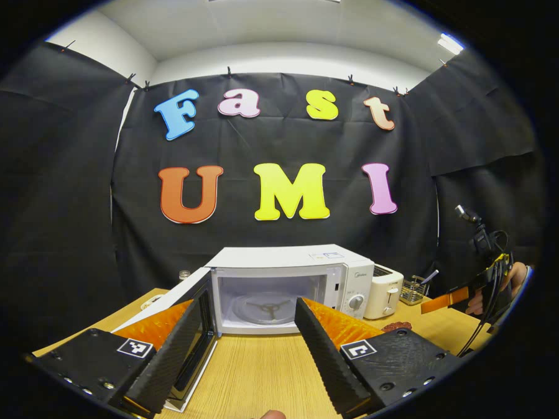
closest to cam between the spot at pixel x=177, y=340 and the spot at pixel x=214, y=206? Tell me briefly.
The spot at pixel x=177, y=340 is in front.
closest to cam between the spot at pixel x=269, y=341 and the spot at pixel x=318, y=86? Tell me briefly.
The spot at pixel x=269, y=341 is in front.
closest to cam between the spot at pixel x=348, y=291 and the spot at pixel x=378, y=94? Tell me briefly.
The spot at pixel x=348, y=291 is in front.
What is the distance between the camera and the spot at pixel x=239, y=343? Tell me briefly.
Close to 38.3 centimetres.
Can you estimate how far the spot at pixel x=318, y=86 is from the spot at pixel x=177, y=340? Tell me briefly.
It comes to 131.8 centimetres.
